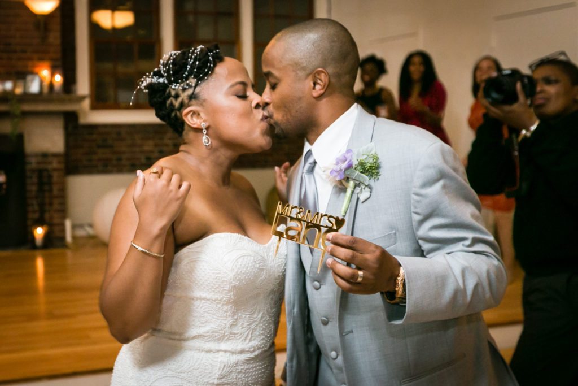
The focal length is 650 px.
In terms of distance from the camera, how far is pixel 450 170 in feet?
5.45

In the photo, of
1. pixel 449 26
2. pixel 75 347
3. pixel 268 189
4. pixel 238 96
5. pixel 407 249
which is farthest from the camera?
pixel 268 189

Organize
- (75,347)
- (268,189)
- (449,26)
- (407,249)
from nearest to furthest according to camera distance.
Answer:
(407,249), (75,347), (449,26), (268,189)

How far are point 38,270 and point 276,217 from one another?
542cm

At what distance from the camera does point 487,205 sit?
536 cm

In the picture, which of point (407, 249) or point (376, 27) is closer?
point (407, 249)

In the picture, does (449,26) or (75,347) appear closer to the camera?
(75,347)

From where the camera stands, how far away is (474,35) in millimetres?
7160

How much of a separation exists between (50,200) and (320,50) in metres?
6.89

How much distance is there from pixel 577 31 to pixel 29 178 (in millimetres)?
6264

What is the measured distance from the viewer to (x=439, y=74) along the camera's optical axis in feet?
25.2

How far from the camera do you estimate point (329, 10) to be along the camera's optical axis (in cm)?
934

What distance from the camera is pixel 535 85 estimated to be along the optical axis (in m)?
2.70

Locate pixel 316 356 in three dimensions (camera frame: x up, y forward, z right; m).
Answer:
(-0.50, 1.97, 0.08)

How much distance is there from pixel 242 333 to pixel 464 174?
843mm

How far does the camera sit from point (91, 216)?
860cm

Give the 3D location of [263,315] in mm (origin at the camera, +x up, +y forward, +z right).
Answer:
(-394, 2090, -81)

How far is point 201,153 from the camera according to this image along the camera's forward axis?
2207 millimetres

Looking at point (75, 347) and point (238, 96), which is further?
point (75, 347)

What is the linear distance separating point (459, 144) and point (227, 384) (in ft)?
19.9

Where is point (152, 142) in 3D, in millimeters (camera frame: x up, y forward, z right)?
(679, 8773, -1841)

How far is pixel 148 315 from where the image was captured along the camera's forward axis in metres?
1.82

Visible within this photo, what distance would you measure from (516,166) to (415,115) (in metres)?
3.58
